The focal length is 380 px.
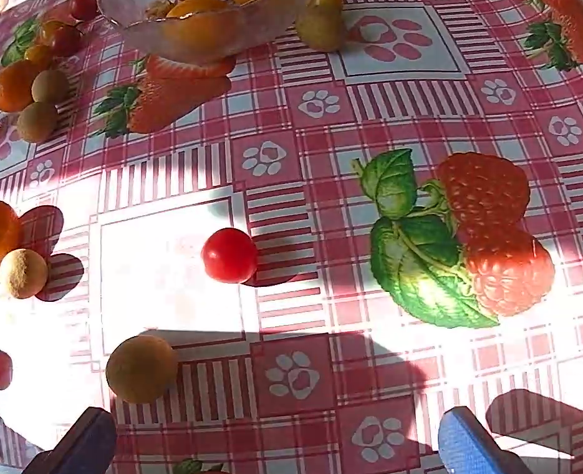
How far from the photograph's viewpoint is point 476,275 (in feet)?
0.471

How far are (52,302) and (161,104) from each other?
116 mm

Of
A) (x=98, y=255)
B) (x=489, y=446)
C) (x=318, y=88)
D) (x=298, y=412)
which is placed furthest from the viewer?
(x=318, y=88)

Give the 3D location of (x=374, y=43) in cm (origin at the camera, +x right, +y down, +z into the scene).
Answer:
(4.6, -10.9, 19.2)

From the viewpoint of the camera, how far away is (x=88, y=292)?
0.157m

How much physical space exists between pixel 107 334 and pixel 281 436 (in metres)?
0.086

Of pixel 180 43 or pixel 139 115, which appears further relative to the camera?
pixel 139 115

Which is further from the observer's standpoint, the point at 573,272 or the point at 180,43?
the point at 180,43

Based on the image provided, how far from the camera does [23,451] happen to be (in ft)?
0.434

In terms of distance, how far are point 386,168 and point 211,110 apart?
9.0 cm

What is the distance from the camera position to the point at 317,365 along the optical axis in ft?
0.451

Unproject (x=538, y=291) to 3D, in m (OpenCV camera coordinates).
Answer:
(0.106, 0.019, 0.138)

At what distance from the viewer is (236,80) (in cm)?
19.0

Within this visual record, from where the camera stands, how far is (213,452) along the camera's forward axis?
12.9 cm

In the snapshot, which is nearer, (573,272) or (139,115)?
(573,272)

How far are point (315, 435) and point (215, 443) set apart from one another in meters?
0.039

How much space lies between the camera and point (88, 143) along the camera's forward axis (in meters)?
0.187

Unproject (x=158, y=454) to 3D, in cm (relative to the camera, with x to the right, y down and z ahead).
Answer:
(-5.4, 8.7, 13.0)

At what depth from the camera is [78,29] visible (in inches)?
9.21

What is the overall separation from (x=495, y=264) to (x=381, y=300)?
0.053m

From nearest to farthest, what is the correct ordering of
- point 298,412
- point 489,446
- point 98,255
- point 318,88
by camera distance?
1. point 489,446
2. point 298,412
3. point 98,255
4. point 318,88

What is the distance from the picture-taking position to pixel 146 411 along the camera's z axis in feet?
0.448

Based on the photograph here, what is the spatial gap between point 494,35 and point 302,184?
15.7cm
